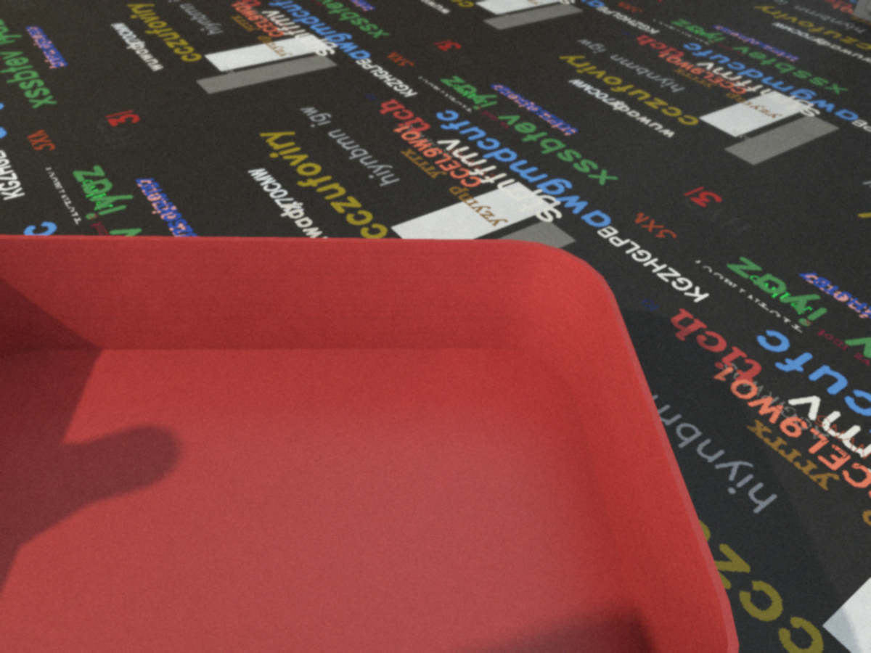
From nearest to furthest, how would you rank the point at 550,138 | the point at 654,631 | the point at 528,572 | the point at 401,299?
the point at 654,631 < the point at 528,572 < the point at 401,299 < the point at 550,138

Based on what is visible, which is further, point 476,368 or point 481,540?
point 476,368

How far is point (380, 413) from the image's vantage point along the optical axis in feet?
1.040

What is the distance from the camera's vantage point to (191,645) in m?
0.238

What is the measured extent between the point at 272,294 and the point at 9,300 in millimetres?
117

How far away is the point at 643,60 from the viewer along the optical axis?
645mm

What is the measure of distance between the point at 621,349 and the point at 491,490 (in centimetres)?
8.1

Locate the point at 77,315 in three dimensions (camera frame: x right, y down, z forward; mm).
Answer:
(-166, -5, 321)

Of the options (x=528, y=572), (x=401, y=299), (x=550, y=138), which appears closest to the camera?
(x=528, y=572)

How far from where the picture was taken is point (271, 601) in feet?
0.823

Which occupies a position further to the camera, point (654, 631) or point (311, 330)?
point (311, 330)

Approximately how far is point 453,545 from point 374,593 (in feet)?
0.117

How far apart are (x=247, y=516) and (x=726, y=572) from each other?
0.625 ft

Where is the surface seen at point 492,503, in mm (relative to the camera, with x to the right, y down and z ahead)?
(24, 73, 286)

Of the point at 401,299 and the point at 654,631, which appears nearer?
the point at 654,631

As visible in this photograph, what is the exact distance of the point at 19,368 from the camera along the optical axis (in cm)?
32.5

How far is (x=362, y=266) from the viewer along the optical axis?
0.311 metres

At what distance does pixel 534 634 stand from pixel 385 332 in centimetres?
15.4

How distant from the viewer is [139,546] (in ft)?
0.864

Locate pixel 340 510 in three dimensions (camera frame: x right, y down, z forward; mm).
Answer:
(-38, 74, 280)

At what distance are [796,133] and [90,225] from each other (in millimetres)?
523

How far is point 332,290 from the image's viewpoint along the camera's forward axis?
1.048 feet

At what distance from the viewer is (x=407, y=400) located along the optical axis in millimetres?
324
